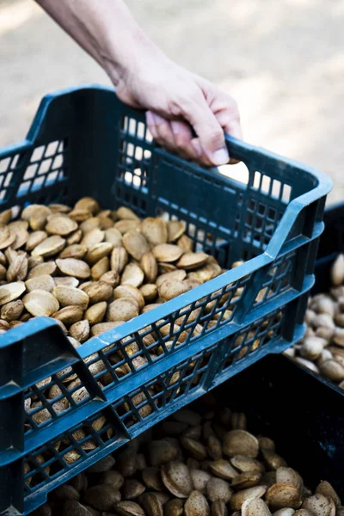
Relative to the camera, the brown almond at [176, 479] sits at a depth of 84 centimeters.
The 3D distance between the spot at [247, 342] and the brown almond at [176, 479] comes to 13 centimeters.
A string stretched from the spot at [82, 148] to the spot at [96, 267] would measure 18 centimeters.
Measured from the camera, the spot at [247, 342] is 84 centimeters away.
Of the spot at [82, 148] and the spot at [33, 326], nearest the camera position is the spot at [33, 326].
